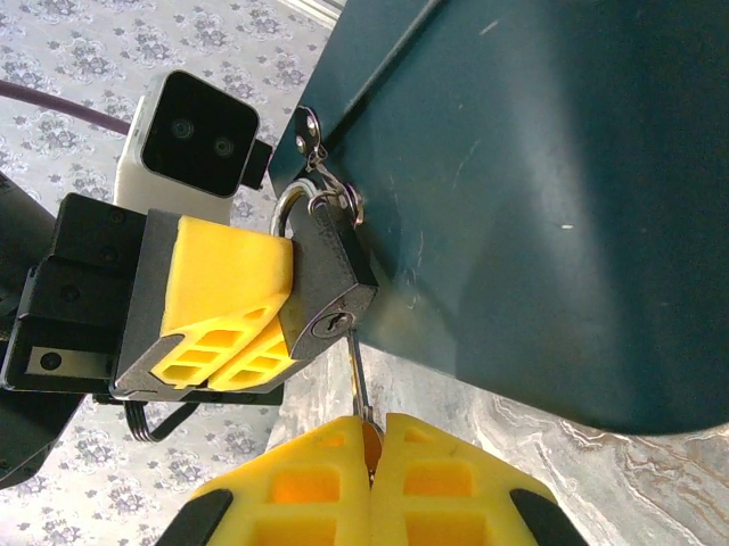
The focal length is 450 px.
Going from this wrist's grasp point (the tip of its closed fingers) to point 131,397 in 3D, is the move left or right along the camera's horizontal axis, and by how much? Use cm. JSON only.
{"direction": "left", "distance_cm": 7.6}

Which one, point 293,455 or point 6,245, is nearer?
point 293,455

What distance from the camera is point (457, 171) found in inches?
3.03

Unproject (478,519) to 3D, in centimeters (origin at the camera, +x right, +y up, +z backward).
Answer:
(1.5, -3.3, -5.9)

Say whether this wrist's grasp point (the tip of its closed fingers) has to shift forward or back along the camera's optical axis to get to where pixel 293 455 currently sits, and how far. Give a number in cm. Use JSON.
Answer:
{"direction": "back", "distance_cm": 1.9}

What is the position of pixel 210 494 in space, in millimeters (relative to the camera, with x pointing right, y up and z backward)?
(-23, -32, -64)

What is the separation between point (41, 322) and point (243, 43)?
67.1 centimetres

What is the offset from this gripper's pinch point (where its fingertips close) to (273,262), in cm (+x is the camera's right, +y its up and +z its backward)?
(-2.6, 3.8, -2.5)

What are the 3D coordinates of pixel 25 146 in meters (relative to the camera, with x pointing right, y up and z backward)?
(-0.466, 0.175, -0.603)

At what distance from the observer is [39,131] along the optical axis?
60.8cm

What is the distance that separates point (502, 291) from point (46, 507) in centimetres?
77.4

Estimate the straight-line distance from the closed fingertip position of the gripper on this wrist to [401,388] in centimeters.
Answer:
24.2

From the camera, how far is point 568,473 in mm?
174

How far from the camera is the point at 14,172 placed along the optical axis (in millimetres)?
598

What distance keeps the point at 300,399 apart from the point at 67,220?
462mm

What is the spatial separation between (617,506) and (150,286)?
0.169 m

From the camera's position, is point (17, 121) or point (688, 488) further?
point (17, 121)

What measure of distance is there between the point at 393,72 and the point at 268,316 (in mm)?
69

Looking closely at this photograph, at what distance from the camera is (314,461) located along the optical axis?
7.3 cm

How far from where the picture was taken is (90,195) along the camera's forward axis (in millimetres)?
626

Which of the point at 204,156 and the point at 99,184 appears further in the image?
the point at 99,184

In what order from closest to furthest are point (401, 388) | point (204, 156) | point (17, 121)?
1. point (204, 156)
2. point (401, 388)
3. point (17, 121)

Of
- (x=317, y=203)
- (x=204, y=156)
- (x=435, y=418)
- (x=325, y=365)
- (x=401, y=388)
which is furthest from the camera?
(x=325, y=365)

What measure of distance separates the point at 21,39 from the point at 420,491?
800 mm

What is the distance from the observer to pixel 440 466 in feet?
0.236

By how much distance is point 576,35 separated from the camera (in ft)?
0.185

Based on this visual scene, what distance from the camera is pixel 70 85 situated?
2.035ft
